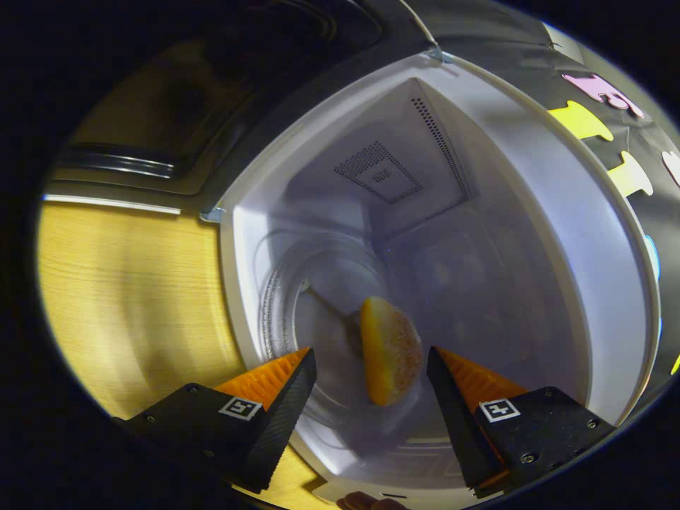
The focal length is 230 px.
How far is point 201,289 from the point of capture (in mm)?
160

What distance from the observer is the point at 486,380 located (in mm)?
81

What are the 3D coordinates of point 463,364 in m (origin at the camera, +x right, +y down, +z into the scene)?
(0.071, 0.074, 0.104)

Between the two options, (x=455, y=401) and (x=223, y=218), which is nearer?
(x=455, y=401)

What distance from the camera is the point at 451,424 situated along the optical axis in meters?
0.07

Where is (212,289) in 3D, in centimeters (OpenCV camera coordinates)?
(-11.0, 3.2, 16.8)

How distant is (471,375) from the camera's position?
0.294ft

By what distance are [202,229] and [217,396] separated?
0.507 ft

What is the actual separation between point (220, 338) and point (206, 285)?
5.1 cm

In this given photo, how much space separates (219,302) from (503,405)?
0.20 meters

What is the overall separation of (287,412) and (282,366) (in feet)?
0.13

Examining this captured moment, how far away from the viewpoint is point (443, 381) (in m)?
0.10

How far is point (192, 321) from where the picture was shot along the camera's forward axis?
0.469 ft

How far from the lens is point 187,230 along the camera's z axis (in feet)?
0.53

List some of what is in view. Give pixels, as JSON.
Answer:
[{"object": "food", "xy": [387, 350]}, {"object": "door", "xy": [203, 92]}, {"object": "round glass turntable", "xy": [302, 297]}]

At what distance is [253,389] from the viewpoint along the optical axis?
89 millimetres

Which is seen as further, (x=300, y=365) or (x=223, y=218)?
(x=223, y=218)
